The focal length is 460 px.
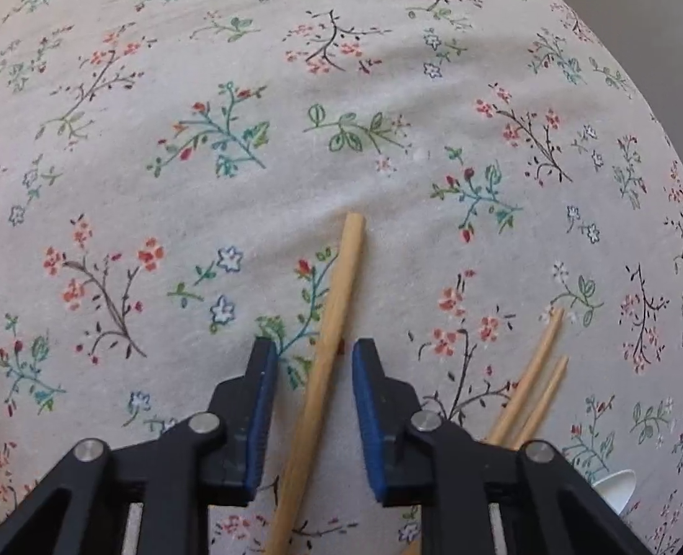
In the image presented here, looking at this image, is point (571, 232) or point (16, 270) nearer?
point (16, 270)

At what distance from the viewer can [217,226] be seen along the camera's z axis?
13.3 centimetres

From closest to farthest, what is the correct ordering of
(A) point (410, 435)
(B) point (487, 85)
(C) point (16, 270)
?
(A) point (410, 435) → (C) point (16, 270) → (B) point (487, 85)

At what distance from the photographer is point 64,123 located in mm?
133

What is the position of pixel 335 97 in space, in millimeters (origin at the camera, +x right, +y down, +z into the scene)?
(-2, -76, 151)

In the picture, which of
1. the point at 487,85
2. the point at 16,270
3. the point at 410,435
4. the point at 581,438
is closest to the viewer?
the point at 410,435

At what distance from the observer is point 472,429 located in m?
0.13

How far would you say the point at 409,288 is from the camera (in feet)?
0.46

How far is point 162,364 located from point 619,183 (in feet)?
0.77

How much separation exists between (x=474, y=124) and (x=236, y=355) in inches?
5.46

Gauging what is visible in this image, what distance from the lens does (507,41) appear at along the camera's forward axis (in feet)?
0.57

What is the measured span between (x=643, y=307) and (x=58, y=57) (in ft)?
1.11

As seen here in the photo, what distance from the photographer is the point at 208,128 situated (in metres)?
0.14

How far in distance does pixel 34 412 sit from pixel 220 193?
11.5 cm

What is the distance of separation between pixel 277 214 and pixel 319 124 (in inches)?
1.67

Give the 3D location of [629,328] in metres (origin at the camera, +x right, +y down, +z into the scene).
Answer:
(0.144, 0.028, 0.152)

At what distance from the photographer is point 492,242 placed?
0.15 meters

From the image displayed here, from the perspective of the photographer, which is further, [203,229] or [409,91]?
[409,91]

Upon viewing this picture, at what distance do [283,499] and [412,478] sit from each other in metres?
0.07

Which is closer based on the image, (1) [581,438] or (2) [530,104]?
(1) [581,438]

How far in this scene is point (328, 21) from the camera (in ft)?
0.53

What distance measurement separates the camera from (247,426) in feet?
0.23

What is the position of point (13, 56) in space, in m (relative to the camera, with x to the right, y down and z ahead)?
(-0.194, -0.131, 0.137)
